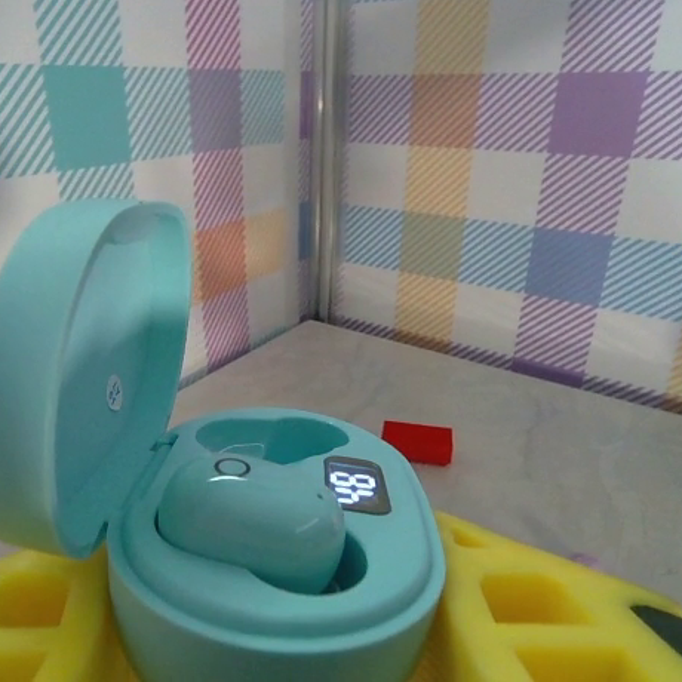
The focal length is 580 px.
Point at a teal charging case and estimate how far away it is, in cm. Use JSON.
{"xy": [74, 452], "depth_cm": 7.2}
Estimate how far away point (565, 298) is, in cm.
72.3
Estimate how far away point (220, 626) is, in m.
0.05
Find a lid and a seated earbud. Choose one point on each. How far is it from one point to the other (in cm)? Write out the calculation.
Lid: pixel (45, 423), depth ≈ 5.0 cm
Seated earbud: pixel (255, 515), depth ≈ 6.0 cm
Gap across the image ≈ 2.1 cm
Depth gap = 6.0 − 5.0 = 1.0 cm
Straight-line distance = √(gap across the image² + depth gap²) = √(2.1² + 1.0²) = 2.3 cm
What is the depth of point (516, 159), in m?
0.71
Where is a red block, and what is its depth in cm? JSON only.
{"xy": [423, 444], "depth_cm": 52.9}
